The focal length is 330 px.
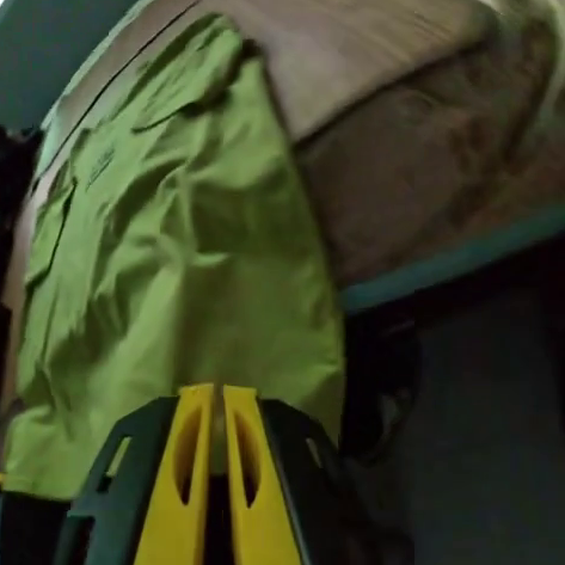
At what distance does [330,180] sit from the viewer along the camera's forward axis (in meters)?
0.33

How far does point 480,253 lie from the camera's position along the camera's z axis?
338mm

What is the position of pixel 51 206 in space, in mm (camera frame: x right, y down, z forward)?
(-576, -245, 762)

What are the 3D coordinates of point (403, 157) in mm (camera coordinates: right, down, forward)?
(108, -118, 297)

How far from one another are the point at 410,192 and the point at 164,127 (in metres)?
0.36

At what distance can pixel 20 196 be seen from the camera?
1235 mm

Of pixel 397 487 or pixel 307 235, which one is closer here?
pixel 307 235

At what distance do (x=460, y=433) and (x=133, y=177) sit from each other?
80.3 centimetres

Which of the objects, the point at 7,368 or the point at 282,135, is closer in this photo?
the point at 282,135

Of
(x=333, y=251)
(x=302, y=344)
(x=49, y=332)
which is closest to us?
(x=302, y=344)

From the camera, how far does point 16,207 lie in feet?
3.94

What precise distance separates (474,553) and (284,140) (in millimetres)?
839

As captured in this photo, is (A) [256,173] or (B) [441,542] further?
(B) [441,542]

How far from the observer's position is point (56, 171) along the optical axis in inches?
36.41

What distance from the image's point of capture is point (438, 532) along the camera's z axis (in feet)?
1.88

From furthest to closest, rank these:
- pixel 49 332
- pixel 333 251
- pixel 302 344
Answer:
pixel 49 332, pixel 333 251, pixel 302 344

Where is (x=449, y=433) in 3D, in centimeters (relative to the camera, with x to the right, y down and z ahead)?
(39.8, 30.9, 67.0)

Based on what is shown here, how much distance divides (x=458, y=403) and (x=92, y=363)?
2.459 ft

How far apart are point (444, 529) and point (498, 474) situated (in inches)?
6.92

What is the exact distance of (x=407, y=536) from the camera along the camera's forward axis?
584 mm

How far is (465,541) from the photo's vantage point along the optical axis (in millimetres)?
535

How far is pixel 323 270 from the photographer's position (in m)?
0.28

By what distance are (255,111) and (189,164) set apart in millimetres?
92
